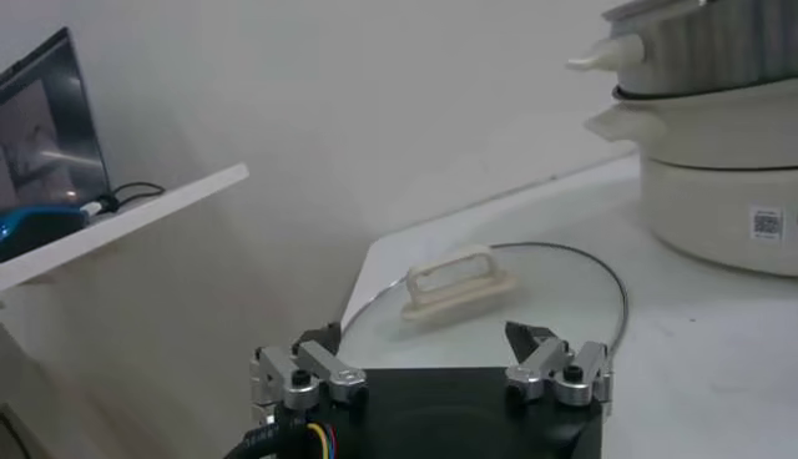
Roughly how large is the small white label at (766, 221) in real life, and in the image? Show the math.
Real span ~ 2.4 cm
Edges: (766, 207), (766, 240)
Span in the image = 240 - 207 = 33 px
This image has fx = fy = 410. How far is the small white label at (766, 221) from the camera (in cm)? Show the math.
Distance = focal length * real span / span in the image = 410 * 2.4 / 33 = 29.8 cm
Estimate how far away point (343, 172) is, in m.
0.712
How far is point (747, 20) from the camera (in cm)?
24.4
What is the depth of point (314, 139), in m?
0.696
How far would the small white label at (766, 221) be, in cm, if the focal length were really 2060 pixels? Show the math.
Distance = focal length * real span / span in the image = 2060 * 2.4 / 33 = 149.8 cm
